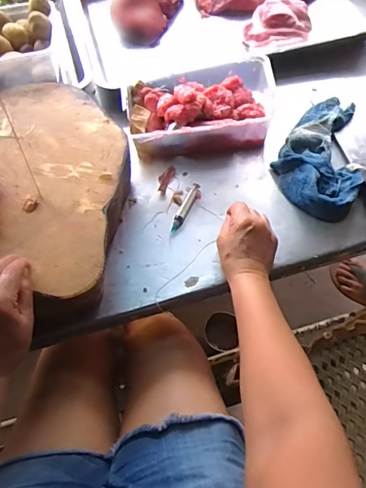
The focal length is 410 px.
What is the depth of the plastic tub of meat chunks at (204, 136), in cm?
70.3
